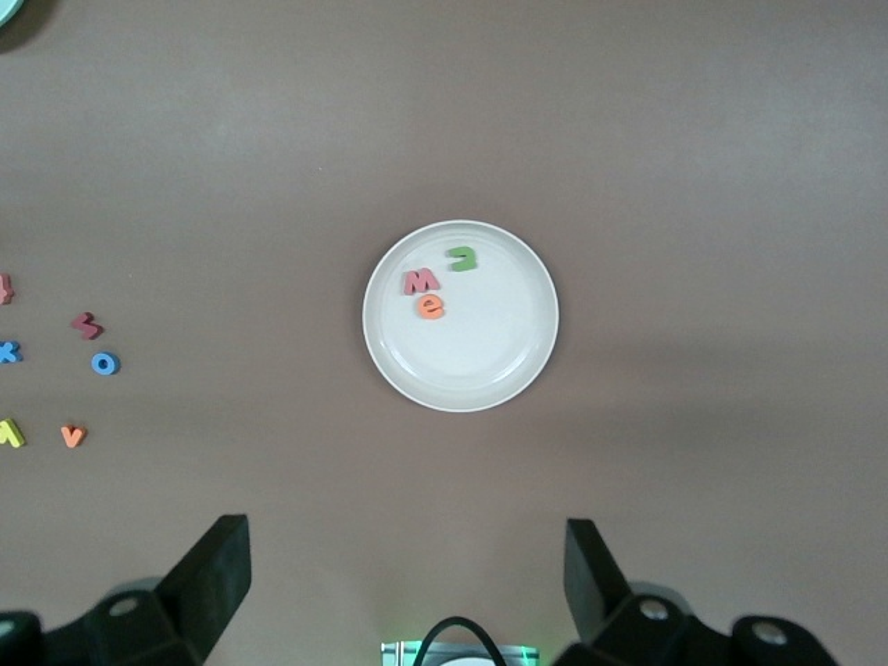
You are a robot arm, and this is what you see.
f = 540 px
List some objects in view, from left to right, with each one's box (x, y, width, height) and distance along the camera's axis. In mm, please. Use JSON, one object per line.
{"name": "orange letter", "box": [61, 426, 26, 22], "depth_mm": 600}
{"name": "white plate", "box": [362, 221, 197, 191], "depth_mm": 564}
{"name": "orange letter", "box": [418, 294, 26, 25], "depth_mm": 560}

